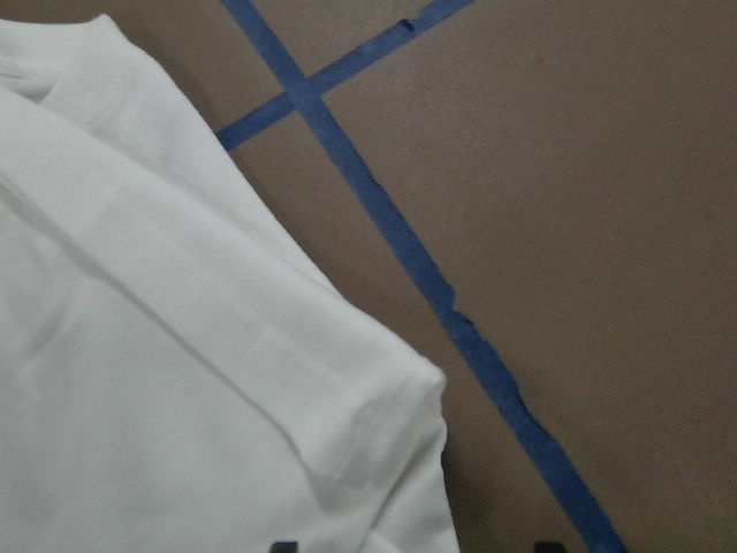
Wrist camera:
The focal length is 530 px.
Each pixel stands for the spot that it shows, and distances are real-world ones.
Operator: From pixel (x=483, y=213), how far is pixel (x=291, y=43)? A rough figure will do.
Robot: About 4 inches, straight-line.
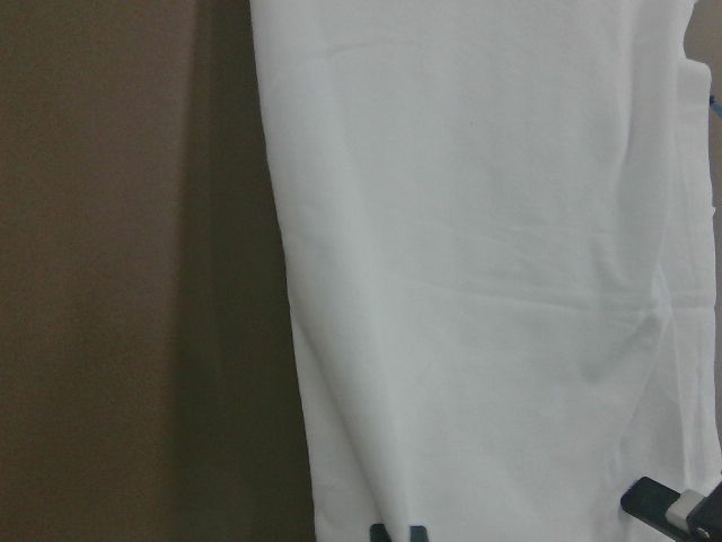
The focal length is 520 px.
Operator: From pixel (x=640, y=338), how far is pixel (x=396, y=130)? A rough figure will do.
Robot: About 7 inches, straight-line.
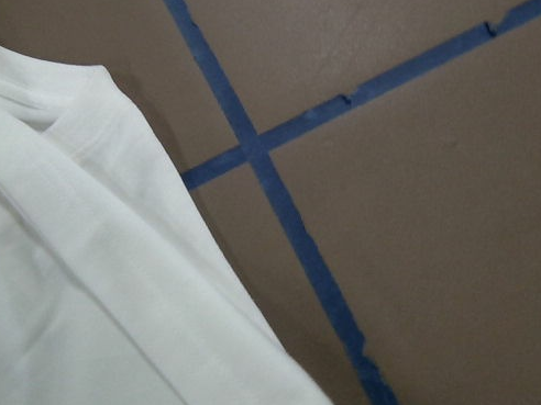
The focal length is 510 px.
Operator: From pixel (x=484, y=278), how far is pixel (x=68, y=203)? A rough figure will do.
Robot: About 7 inches, straight-line.
